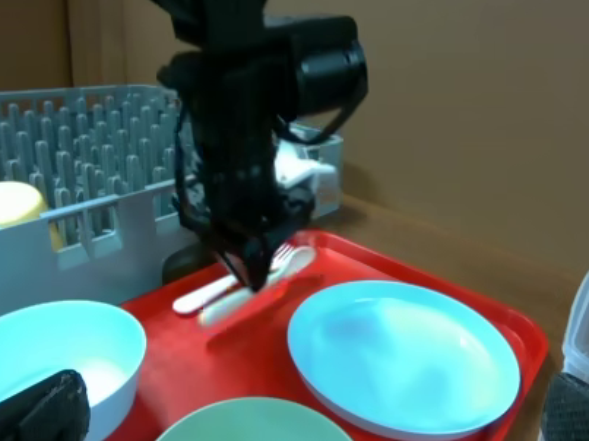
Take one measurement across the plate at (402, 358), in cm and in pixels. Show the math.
Real size ≈ 18.0 cm
Opposite edges: (289, 324), (515, 399)
Size in the image = √((515 - 289)² + (399 - 324)²) = 238 px
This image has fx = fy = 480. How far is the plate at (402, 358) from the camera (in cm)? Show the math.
Depth = focal length · real size / size in the image = 480 · 18.0 / 238 = 36.3 cm
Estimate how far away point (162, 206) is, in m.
0.45
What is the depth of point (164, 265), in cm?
45.8
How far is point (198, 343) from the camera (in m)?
0.39
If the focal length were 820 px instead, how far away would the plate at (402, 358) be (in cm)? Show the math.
Depth = focal length · real size / size in the image = 820 · 18.0 / 238 = 62.0 cm
